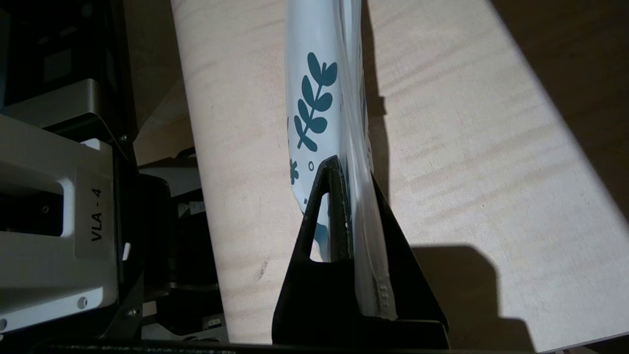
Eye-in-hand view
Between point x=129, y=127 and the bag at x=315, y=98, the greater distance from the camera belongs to point x=129, y=127.
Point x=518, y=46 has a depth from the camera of 0.17 m.
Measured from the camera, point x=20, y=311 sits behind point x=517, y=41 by 0.16 m.
